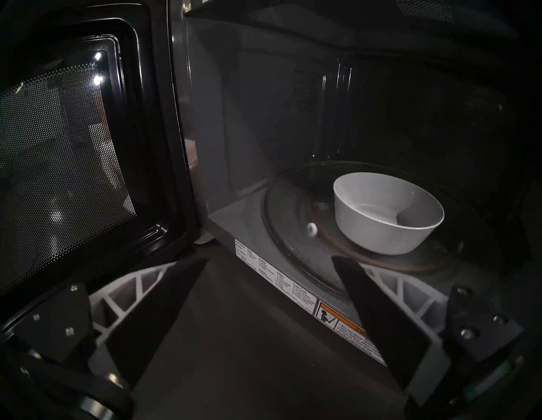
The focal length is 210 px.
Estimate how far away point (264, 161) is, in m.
0.326
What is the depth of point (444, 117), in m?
0.303
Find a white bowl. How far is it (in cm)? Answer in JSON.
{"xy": [387, 211], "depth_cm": 26.1}
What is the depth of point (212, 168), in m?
0.254
